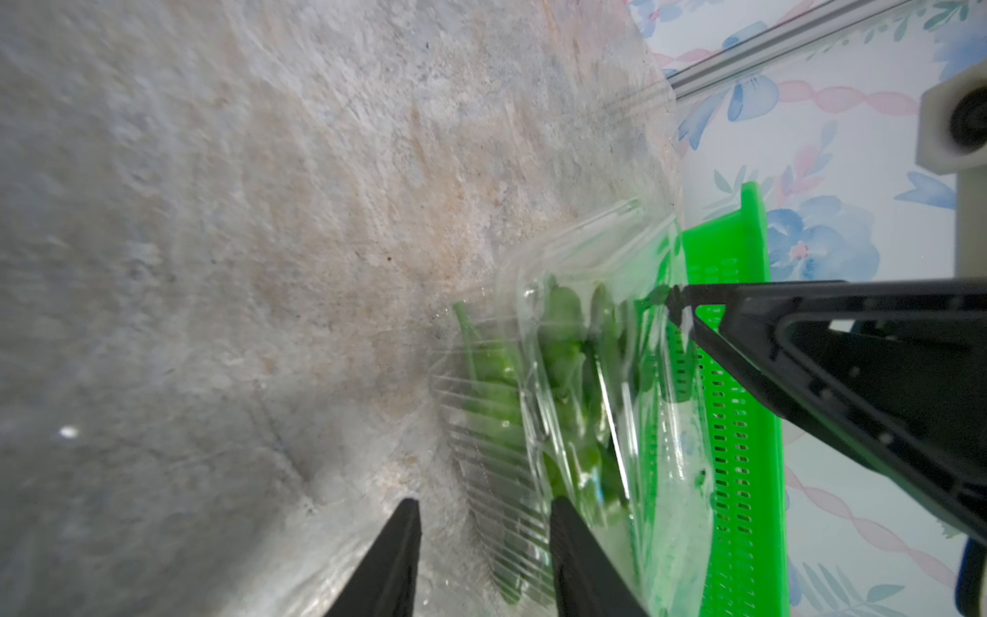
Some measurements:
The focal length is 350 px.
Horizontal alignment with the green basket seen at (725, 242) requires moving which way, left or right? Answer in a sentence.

With respect to the fingers, the green basket is located on the right.

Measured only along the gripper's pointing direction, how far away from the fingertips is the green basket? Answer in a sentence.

Ignoring sideways offset, the green basket is ahead of the fingertips along the tool axis by 19.2 centimetres.

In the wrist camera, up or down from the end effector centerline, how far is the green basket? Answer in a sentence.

Relative to where the jaws point in the wrist view, the green basket is 1.6 centimetres up.

